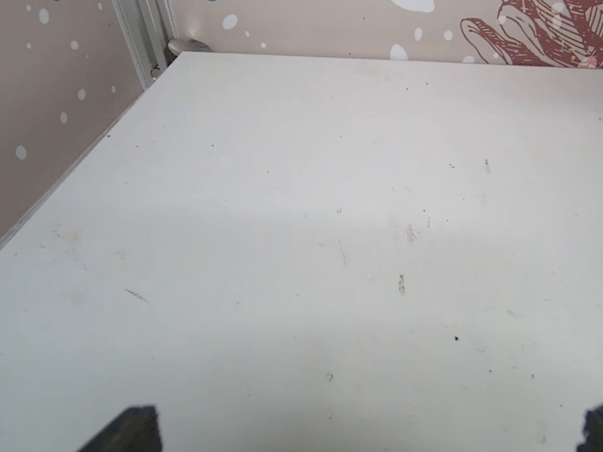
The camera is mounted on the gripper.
Input: Tell me: point column 457, row 115 or point column 539, row 279, which is nearer the camera?
Output: point column 539, row 279
Input: Of point column 69, row 119 and point column 479, row 313, which lies nearer to the camera?
Output: point column 479, row 313
Input: Am I right that point column 551, row 120 is closer to the camera than point column 176, row 412, or not? (Y/N)
Output: N.
Input: Can you tell how far point column 353, row 90 is from the camera, in inches? Number only.
Output: 15.1
